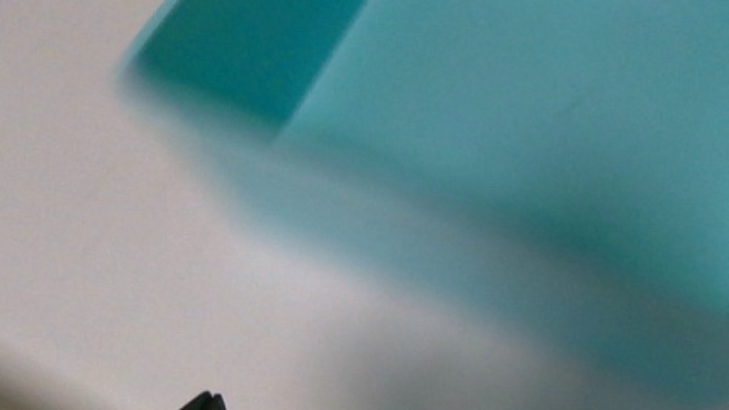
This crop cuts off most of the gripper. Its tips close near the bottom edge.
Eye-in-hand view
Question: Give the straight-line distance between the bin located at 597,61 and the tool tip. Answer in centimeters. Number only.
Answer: 26.9

